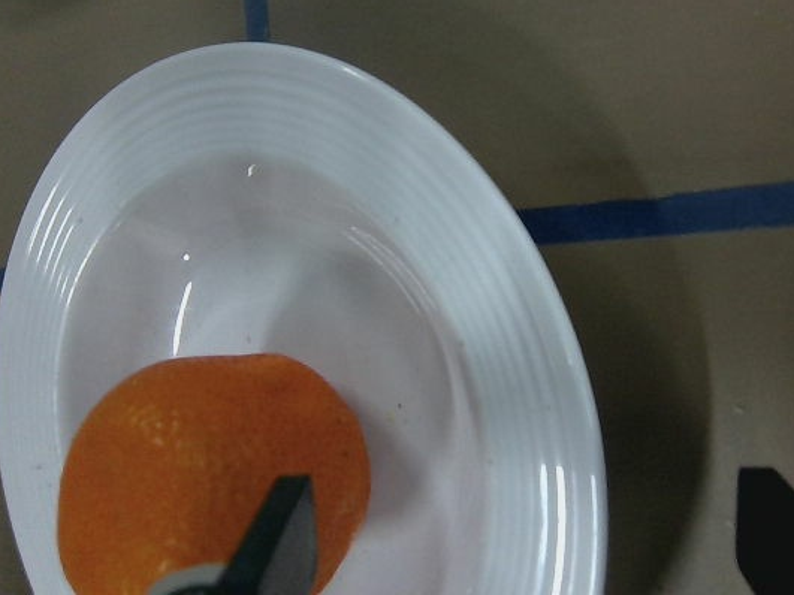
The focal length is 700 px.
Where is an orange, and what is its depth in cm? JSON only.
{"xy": [172, 467], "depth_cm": 15.5}
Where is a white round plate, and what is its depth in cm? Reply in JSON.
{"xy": [251, 198], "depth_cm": 20.5}
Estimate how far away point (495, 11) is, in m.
0.19
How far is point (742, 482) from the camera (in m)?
0.14
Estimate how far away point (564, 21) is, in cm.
18.0
